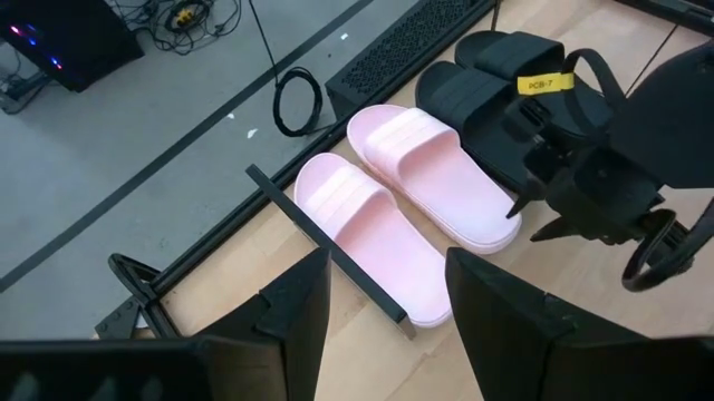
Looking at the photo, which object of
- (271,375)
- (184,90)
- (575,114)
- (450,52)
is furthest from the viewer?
(184,90)

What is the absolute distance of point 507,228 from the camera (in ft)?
1.278

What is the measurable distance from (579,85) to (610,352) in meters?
0.519

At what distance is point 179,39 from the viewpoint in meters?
2.086

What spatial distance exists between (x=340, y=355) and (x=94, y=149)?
1990 mm

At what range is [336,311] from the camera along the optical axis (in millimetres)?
456

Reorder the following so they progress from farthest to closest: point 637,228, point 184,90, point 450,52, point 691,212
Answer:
point 184,90 → point 450,52 → point 691,212 → point 637,228

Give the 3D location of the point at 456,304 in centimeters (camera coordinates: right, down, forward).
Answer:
(2.6, 2.7, 9.8)

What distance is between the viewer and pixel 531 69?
18.08 inches

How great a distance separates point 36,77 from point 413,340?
106.12 inches

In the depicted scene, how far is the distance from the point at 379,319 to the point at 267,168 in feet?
4.124

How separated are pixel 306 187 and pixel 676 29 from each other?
2.065 ft

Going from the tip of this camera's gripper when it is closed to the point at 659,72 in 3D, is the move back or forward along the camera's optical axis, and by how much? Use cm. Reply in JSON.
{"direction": "forward", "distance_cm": 6.9}

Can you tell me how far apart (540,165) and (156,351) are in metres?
0.324

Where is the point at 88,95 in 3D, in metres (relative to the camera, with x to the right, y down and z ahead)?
(-1.536, -0.618, 2.023)

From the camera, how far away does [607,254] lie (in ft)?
1.414

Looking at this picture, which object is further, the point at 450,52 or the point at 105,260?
the point at 105,260

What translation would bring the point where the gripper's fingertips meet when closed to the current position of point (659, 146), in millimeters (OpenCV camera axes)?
(147, -49, 77)

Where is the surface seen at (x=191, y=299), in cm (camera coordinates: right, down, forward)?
(-23.2, 13.1, 49.5)

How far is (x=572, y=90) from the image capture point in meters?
0.269

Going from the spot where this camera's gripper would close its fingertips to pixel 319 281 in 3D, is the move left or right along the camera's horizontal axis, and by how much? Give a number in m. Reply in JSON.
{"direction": "left", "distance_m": 0.020}

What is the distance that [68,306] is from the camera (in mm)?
1468

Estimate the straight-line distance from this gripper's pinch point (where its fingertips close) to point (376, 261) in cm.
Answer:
29.7

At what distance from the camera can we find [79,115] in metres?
1.963

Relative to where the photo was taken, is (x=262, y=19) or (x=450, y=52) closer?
(x=450, y=52)

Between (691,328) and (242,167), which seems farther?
(242,167)

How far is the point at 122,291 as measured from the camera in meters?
1.455
